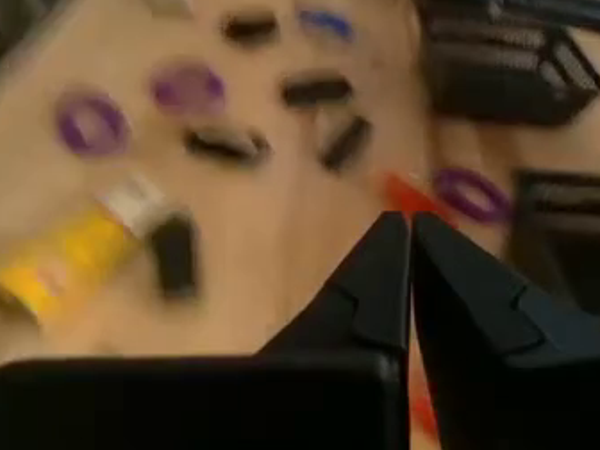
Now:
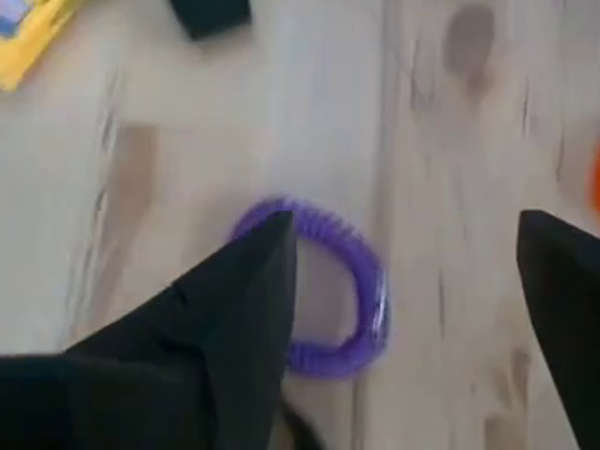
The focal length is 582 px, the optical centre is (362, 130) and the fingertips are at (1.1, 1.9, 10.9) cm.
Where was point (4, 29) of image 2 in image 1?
[56, 290]
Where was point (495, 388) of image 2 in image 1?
out of view
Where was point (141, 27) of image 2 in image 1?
[135, 293]
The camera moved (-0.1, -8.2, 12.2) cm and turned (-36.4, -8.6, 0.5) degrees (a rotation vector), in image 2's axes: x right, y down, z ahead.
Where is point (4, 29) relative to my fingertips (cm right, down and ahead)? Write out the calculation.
In image 1: (56, 290)
Lens distortion: small
Without the rotation = (56, 290) rotated by (36.4, 8.6, -0.5) degrees = (154, -90)
Parallax in x = 154 − 4 = 150 px
Pixels from centre = 154 − 362 = -208 px
Depth = (focal length × move right − pixels from centre × move ahead) / parallax = (582 × (-0.1) − (-208) × 12.2) / 150 = (-58.2 − (-2537.6)) / 150 = 2479.4 / 150 = 16.5 cm
Right of the camera ≈ -10.3 cm
Down from the camera ≈ -2.9 cm
From the fingertips = (right, down, depth) − fingertips = (-10.3, -2.9, 16.5) − (1.1, 1.9, 10.9) = (-11.4, -4.8, 5.6) cm
Is that point where the fingertips would close? no
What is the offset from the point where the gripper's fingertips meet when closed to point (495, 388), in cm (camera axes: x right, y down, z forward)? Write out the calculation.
In image 1: out of view, so can't triangulate
Estimated depth ≈ 17.2 cm
Right of the camera = (x − centre x) × depth / focal length = (495 − 362) × 17.2 / 582 = 3.9 cm
Down from the camera = (y − centre y) × depth / focal length = (388 − 130) × 17.2 / 582 = 7.6 cm
From the fingertips = (right, down, depth) − fingertips = (3.9, 7.6, 17.2) − (1.1, 1.9, 10.9) = (2.8, 5.7, 6.3) cm
Is that point where the fingertips would close? no
